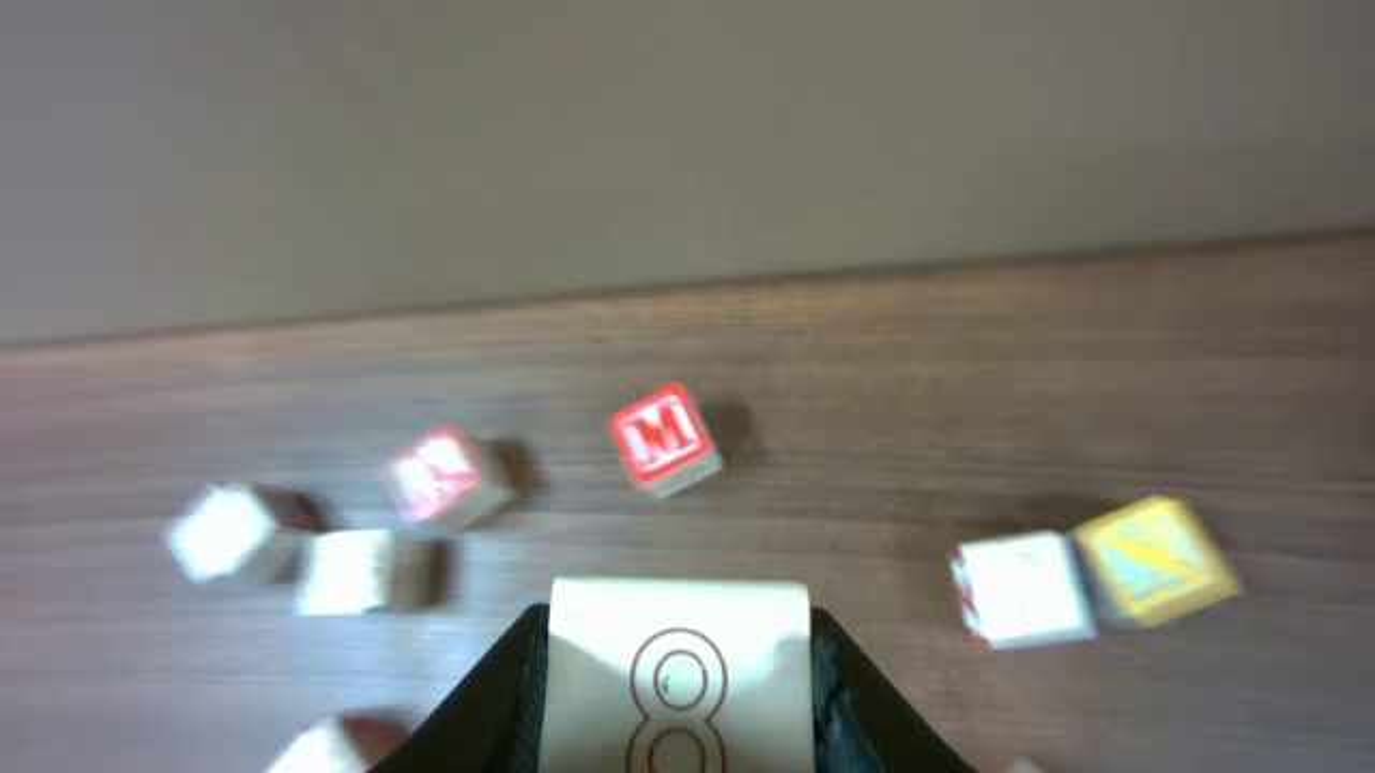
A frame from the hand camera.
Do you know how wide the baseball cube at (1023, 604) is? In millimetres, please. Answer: approximately 36 millimetres
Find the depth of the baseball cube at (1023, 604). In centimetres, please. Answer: approximately 21.7 centimetres
